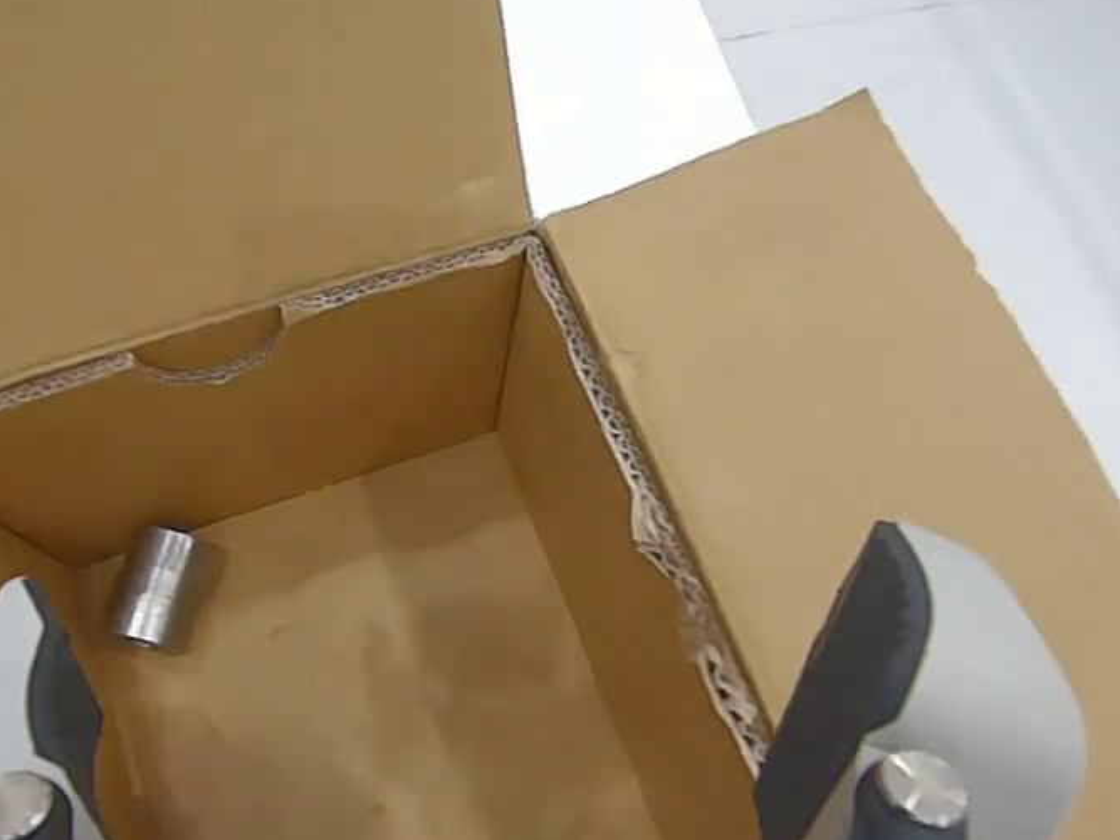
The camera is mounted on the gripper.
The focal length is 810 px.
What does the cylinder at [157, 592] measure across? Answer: Around 1.4 inches, I'd say.
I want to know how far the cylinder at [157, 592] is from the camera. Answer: About 14.0 inches.
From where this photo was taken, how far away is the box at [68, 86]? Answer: Somewhere near 8.5 inches.
